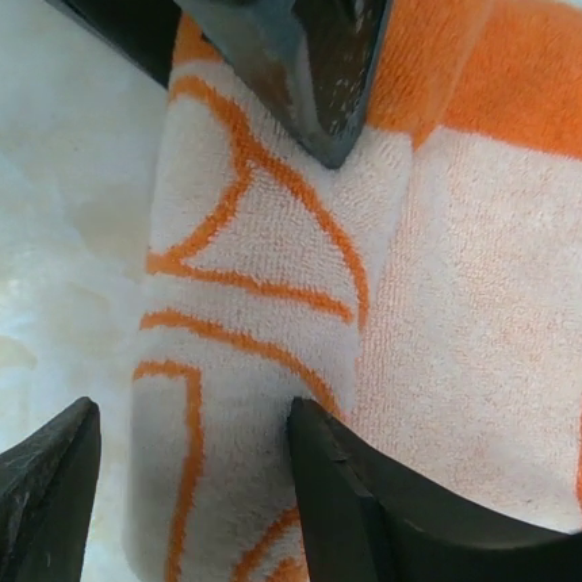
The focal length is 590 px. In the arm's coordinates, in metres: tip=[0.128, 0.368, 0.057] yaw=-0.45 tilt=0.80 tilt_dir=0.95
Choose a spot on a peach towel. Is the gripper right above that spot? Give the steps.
Peach towel: pixel (478, 287)
Going straight down, the gripper lands at: (198, 409)
Gap right in the picture ~ 0.094 m
Gap up in the picture ~ 0.031 m
Picture right, in the arm's axes = (cos(yaw), sin(yaw)) = (cos(-0.45), sin(-0.45)) = (0.900, -0.435)
Picture up, in the arm's axes = (-sin(yaw), cos(yaw)) = (0.435, 0.900)
Move = gap right * picture right + gap up * picture up = 0.094 * (0.900, -0.435) + 0.031 * (0.435, 0.900) = (0.098, -0.013) m
New position = tip + move = (0.128, 0.368) + (0.098, -0.013) = (0.226, 0.355) m
Length of the move = sqrt(0.098**2 + (-0.013)**2) = 0.099 m
Lined up (within 0.02 m)? 0.099 >= 0.02, so no
